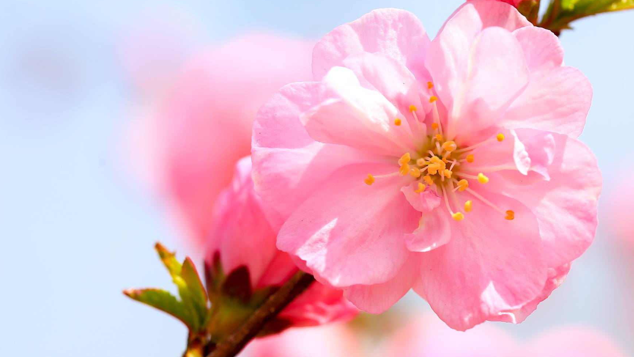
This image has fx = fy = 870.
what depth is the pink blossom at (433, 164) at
8.5 cm.
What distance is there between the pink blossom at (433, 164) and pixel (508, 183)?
0.8 cm.
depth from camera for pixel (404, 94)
8.3 cm.
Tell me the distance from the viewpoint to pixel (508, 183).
8.2 cm.
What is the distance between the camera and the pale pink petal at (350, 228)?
8.0 cm.
